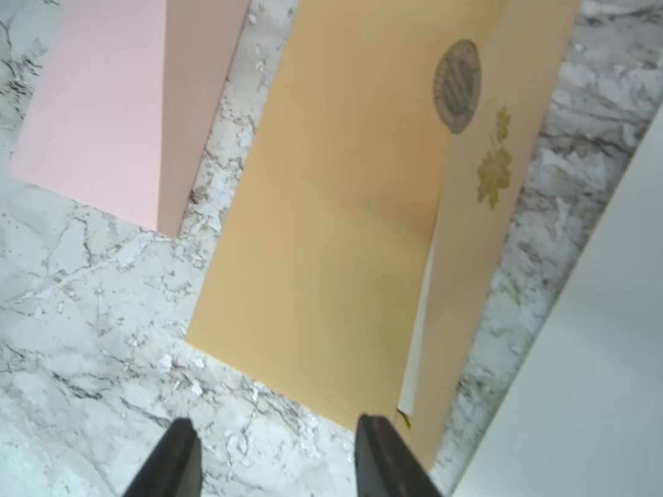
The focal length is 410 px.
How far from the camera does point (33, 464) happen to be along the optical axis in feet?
0.618

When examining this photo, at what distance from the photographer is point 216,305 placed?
0.180 metres

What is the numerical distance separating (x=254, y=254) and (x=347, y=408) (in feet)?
0.230

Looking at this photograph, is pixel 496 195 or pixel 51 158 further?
pixel 51 158

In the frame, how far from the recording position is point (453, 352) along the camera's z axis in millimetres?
160

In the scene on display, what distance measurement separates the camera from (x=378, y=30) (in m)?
0.178

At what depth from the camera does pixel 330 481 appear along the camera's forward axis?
0.173 metres

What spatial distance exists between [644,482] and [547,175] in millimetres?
102

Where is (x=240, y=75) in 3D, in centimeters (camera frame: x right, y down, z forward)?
(-4.4, -7.7, 18.5)

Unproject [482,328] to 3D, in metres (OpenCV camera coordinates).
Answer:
(0.055, 0.027, 0.170)

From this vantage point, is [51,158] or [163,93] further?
[51,158]

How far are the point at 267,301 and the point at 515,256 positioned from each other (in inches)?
3.90

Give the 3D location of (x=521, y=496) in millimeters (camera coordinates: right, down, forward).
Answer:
(65, 82, 166)

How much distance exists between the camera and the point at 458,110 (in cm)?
12.7

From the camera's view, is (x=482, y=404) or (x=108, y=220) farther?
(x=108, y=220)

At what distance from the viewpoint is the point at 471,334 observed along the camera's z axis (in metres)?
0.167

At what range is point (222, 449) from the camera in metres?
0.179

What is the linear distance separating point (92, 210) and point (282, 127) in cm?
10.5

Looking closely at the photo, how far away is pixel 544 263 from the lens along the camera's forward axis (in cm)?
16.8

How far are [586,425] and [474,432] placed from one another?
0.120ft

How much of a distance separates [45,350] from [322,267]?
0.146 m
